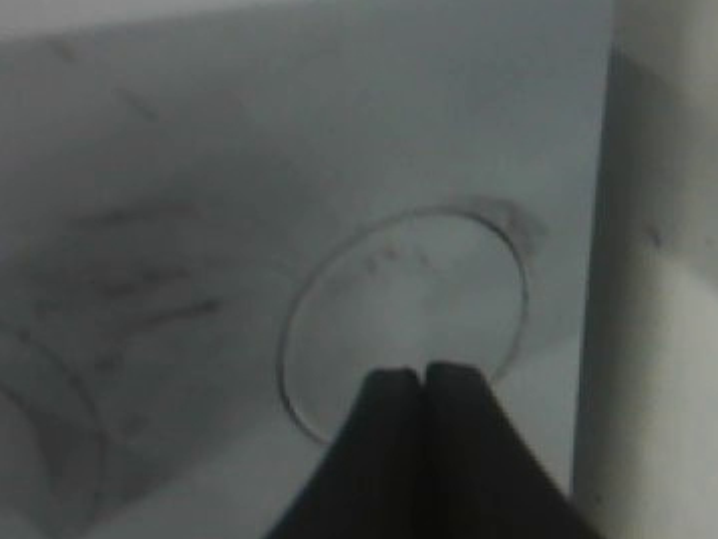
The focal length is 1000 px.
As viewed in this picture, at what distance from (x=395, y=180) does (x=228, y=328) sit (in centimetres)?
2.6

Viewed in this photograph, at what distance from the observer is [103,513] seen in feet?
0.404

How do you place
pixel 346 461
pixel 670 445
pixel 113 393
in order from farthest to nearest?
1. pixel 670 445
2. pixel 113 393
3. pixel 346 461

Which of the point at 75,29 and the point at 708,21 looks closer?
the point at 75,29

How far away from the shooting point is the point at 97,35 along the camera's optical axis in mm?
96

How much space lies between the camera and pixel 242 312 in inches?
4.63

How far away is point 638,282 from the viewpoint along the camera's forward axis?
0.528 ft

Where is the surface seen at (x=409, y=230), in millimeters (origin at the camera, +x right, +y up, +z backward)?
(6, 5, -122)

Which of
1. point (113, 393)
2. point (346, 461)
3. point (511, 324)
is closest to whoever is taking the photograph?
point (346, 461)

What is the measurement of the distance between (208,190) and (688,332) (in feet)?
0.268

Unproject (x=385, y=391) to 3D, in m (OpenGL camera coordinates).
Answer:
(0.003, -0.013, -0.110)

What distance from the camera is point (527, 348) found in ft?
0.463

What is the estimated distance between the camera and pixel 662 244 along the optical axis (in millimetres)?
152

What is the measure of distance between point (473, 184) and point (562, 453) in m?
0.054

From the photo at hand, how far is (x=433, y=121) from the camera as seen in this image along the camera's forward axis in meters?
0.116

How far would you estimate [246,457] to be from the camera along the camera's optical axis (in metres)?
0.129

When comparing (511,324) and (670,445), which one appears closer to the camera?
(511,324)

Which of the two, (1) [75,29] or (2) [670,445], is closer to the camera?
(1) [75,29]

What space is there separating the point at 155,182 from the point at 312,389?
3.6cm

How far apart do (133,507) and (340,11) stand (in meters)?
0.064

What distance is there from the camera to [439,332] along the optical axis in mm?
132

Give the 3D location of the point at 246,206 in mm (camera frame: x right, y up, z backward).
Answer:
(-12, 7, -111)

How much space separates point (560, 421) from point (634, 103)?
49mm
